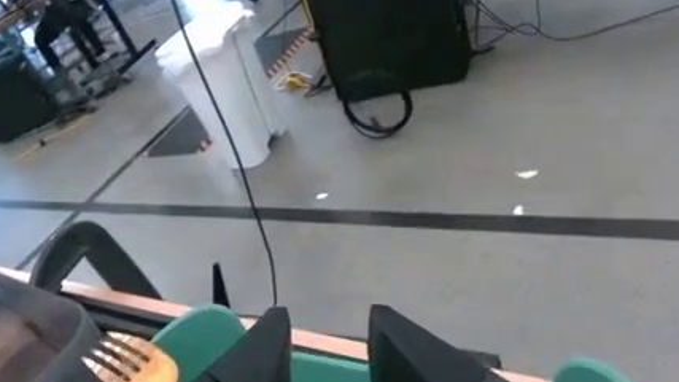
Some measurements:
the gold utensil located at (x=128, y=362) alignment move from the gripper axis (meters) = left: 0.086, down: 0.087
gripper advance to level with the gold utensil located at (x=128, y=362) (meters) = 0.114
